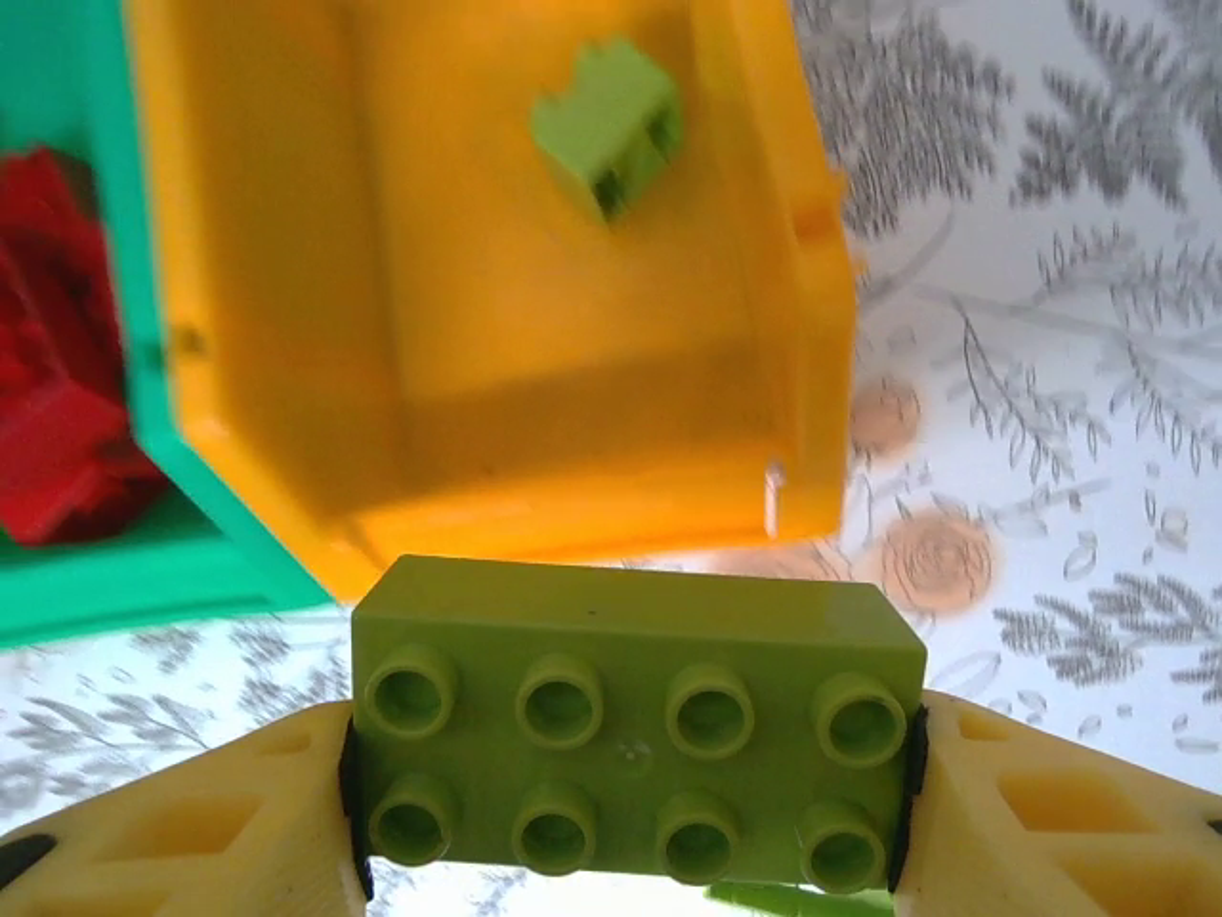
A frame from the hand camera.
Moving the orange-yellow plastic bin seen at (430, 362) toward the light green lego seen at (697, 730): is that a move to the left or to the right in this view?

right

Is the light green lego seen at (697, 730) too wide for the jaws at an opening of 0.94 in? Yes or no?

Yes.

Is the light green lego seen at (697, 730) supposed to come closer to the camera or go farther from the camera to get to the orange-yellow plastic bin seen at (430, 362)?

farther

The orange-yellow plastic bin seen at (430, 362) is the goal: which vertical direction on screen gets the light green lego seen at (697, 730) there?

up

